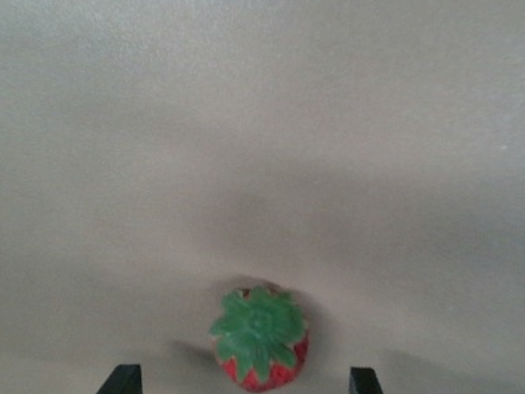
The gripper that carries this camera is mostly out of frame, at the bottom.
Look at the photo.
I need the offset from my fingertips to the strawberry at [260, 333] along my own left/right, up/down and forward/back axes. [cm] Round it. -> Right 0 cm / up 2 cm / back 1 cm
